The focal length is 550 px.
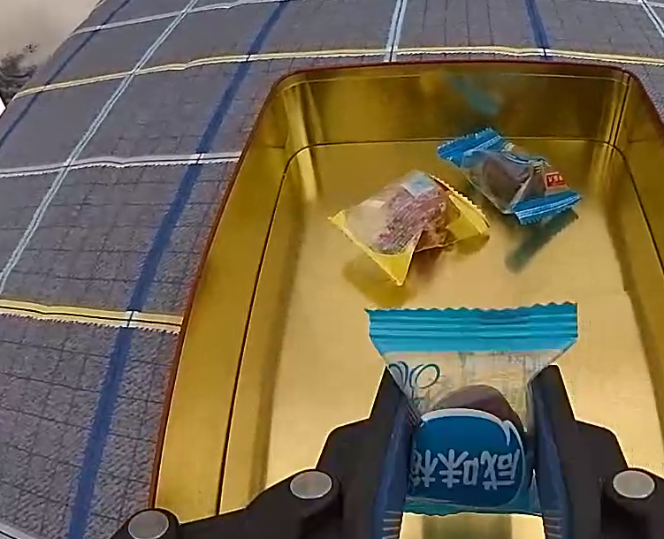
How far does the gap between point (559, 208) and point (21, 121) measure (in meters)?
0.410

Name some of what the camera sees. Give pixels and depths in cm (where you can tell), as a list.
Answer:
- yellow wrapped snack [408, 222]: 21.8 cm
- blue-and-clear wrapped snack [472, 401]
- blue wrapped snack [508, 177]: 22.7 cm

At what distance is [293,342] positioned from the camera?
218 mm

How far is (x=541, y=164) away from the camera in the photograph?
0.732 feet

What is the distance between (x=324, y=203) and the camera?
0.866ft

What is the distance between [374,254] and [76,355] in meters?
0.146

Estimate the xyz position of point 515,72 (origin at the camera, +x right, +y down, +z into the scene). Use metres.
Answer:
(0.084, -0.094, 0.235)

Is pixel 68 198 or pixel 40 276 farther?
pixel 68 198

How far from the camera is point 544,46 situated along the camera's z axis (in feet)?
1.078

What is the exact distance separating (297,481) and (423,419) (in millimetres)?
30

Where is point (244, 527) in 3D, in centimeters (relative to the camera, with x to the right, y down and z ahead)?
(-1.5, 3.7, 7.3)

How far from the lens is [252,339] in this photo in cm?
21.8

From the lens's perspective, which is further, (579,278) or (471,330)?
(579,278)

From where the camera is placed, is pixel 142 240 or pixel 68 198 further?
pixel 68 198

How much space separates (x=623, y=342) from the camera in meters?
0.189

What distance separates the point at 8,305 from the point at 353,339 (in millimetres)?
194

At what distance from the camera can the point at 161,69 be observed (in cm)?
38.8

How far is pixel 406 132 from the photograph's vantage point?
27.4cm
